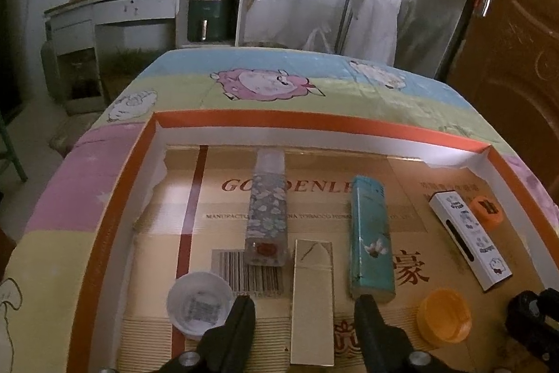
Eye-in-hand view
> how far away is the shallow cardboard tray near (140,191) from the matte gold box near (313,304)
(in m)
0.126 meters
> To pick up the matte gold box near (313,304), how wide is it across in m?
0.018 meters
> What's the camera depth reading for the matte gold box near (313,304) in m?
0.119 meters
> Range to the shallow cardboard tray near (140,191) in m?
0.159 meters
